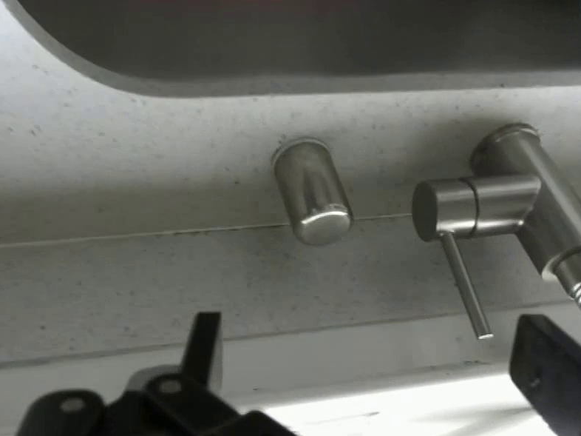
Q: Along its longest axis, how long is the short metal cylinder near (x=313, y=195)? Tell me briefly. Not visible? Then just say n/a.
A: Looks like 7.8cm.
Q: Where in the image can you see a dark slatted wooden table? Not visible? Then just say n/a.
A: n/a
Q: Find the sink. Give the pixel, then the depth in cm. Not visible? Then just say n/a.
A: (x=244, y=51), 37.8cm
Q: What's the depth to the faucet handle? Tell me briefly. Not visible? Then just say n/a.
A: It's 35.6cm away.
